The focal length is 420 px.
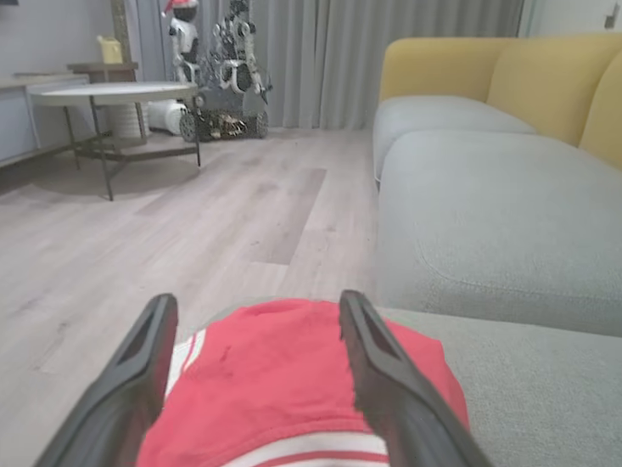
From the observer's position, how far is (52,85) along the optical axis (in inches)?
81.68

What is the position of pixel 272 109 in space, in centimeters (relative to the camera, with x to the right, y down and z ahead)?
(-34.3, -109.0, 373.8)

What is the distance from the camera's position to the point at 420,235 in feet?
2.352

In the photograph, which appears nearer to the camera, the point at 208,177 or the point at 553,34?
the point at 208,177

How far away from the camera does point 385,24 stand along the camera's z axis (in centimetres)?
343.4

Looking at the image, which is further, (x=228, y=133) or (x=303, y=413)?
(x=228, y=133)

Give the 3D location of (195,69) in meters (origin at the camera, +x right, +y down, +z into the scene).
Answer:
(-0.947, -1.347, 3.413)

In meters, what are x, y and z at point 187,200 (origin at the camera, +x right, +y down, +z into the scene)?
(-0.568, -0.151, 1.869)

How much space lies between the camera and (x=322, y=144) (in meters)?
3.113

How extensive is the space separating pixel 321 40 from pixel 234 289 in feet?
9.620

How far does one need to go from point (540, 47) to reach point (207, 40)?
2607 millimetres

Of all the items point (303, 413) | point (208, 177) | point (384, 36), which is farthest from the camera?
point (384, 36)

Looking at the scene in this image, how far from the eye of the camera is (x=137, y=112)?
115.09 inches

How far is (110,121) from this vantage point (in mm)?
3034

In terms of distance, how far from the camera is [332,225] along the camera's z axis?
1654 millimetres

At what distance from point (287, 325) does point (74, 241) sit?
4.755 ft

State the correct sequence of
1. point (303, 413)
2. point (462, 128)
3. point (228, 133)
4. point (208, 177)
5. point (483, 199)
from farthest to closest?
1. point (228, 133)
2. point (208, 177)
3. point (462, 128)
4. point (483, 199)
5. point (303, 413)

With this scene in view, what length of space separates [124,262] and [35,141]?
127.6 cm

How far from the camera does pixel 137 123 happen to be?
299.3cm

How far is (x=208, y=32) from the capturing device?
3594 millimetres

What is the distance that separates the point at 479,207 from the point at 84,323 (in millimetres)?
925

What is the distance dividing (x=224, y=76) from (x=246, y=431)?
3397 millimetres
